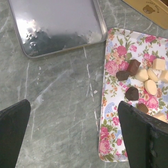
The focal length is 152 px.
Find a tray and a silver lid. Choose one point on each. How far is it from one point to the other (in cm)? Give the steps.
Tray: at (117, 52), depth ≈ 35.2 cm
Silver lid: at (57, 24), depth ≈ 31.4 cm
Offset in the image plane ≈ 14.3 cm
Depth offset = 35.2 − 31.4 = 3.8 cm
Total distance = √(offset in the image plane² + depth offset²) = √(14.3² + 3.8²) = 14.8 cm
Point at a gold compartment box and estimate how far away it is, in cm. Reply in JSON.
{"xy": [162, 12], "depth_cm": 34.5}
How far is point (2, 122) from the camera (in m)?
0.097
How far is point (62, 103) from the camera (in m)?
0.315
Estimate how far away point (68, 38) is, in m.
0.319
